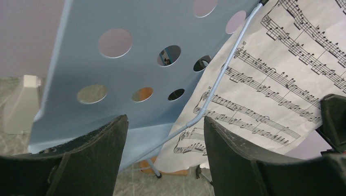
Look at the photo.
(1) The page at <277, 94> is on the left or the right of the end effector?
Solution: right
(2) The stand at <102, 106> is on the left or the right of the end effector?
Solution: left
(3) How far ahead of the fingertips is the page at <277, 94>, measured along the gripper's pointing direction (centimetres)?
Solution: ~5.4 centimetres
